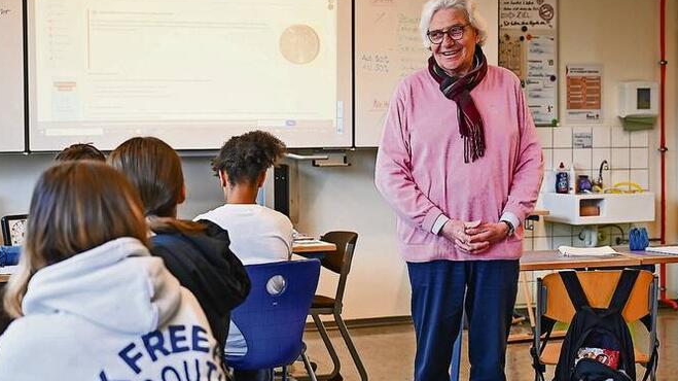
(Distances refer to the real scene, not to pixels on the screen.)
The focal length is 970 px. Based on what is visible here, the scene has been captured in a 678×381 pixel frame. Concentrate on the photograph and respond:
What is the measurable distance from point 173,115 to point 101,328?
4.20 m

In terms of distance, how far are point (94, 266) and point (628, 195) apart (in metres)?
5.46

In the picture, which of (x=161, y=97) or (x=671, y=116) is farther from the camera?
(x=671, y=116)

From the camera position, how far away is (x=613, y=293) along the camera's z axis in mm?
3239

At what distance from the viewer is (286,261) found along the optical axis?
3282mm

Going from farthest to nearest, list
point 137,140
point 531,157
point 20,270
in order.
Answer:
point 531,157 > point 137,140 > point 20,270

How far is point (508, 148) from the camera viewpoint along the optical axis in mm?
2991

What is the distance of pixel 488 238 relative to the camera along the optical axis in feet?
9.49

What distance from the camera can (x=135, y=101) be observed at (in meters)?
5.43

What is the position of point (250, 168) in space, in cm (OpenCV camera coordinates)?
(-31, -8, 338)

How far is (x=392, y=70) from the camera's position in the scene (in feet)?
19.3

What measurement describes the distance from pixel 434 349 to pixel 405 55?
3229 mm

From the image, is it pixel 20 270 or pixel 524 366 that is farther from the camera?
pixel 524 366

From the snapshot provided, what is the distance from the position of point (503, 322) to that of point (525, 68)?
3.76 metres

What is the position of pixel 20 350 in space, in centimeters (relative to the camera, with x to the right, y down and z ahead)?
(-46, 23, 138)

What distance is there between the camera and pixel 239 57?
562 centimetres

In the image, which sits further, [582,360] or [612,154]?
[612,154]

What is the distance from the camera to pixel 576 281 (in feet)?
10.6

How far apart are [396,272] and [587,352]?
3.12 m

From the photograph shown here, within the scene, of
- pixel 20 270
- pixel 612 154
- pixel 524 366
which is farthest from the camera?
pixel 612 154

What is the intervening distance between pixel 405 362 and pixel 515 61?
2300 mm

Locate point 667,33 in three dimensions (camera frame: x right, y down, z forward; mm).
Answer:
(2304, -1101, 6843)

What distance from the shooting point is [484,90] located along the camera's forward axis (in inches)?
119
